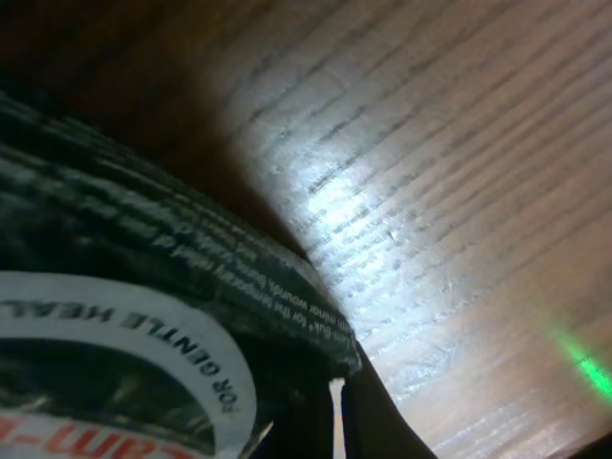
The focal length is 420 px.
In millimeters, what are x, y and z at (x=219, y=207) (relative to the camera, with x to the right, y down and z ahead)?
(-13, -3, 62)

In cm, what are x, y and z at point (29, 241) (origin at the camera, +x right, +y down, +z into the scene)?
(-3.0, 0.1, 4.6)

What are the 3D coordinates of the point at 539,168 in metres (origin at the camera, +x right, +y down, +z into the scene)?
(0.048, -0.012, 0.082)

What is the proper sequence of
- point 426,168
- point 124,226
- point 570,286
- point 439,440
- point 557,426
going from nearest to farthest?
point 124,226 < point 426,168 < point 570,286 < point 439,440 < point 557,426

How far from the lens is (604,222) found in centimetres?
10.0

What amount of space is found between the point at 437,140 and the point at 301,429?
0.169 feet

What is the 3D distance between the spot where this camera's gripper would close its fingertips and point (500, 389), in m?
0.078

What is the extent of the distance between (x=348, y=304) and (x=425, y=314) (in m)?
0.023

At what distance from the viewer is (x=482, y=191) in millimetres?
81

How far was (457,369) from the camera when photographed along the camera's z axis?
0.120m

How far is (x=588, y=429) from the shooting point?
0.202 m

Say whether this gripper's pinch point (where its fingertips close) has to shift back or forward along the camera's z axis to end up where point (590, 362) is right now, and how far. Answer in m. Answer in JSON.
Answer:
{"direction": "forward", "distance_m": 0.056}

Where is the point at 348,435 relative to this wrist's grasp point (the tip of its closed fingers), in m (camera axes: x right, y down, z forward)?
(0.002, -0.005, -0.036)

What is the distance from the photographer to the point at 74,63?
1.94 inches

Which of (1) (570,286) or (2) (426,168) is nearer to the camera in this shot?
(2) (426,168)

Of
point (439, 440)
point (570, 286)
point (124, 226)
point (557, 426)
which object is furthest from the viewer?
point (557, 426)

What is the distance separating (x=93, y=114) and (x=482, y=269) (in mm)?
84

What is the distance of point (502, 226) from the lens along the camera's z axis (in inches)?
3.51

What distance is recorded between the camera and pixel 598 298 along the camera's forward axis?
123 millimetres

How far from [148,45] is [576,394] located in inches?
7.76

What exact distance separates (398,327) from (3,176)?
8.2 cm

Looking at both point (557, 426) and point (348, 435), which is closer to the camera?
point (348, 435)

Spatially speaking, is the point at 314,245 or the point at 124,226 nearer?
the point at 124,226

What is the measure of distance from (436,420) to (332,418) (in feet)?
0.292

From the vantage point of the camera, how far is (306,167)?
6.6cm

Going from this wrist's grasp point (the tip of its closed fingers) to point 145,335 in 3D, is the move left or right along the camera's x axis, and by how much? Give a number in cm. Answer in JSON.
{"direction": "left", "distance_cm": 2.5}

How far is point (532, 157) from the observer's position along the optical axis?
3.14 inches
